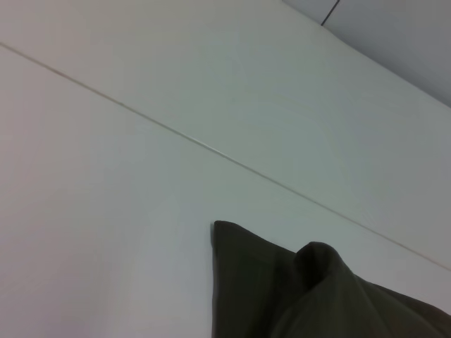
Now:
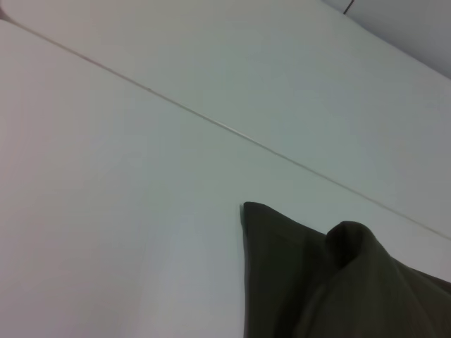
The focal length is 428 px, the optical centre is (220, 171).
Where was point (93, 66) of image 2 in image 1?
[65, 80]
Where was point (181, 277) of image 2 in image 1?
[147, 301]
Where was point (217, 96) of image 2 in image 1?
[192, 110]
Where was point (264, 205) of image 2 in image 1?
[235, 224]
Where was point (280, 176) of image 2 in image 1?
[252, 193]
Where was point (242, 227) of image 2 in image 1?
[212, 247]
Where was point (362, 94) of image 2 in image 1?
[337, 107]
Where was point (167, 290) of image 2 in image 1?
[132, 315]
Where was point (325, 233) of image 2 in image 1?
[295, 252]
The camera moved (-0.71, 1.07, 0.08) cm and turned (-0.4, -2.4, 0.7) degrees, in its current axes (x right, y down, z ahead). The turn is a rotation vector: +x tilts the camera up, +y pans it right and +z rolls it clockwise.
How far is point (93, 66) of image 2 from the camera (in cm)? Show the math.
Same point in image 1: (65, 80)
Lens distortion: small
With the camera's turn undone = (65, 80) rotated by (0.4, 2.4, -0.7) degrees = (84, 80)
Parallax in y = 80 - 66 = 14 px
Pixels from centre = 80 - 171 = -91 px
Depth = (focal length · move down - pixels from centre · move ahead) / parallax = (428 · 1.07 - (-91) · 0.08) / 14 = (457.96 - (-7.28)) / 14 = 465.24 / 14 = 33.2 cm
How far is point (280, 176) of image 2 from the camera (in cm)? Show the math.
Same point in image 1: (252, 193)
Lens distortion: small
With the camera's turn undone = (252, 193) rotated by (0.4, 2.4, -0.7) degrees = (270, 190)
Parallax in y = 190 - 176 = 14 px
Pixels from centre = 190 - 171 = 19 px
Depth = (focal length · move down - pixels from centre · move ahead) / parallax = (428 · 1.07 - 19 · 0.08) / 14 = (457.96 - 1.52) / 14 = 456.44 / 14 = 32.6 cm
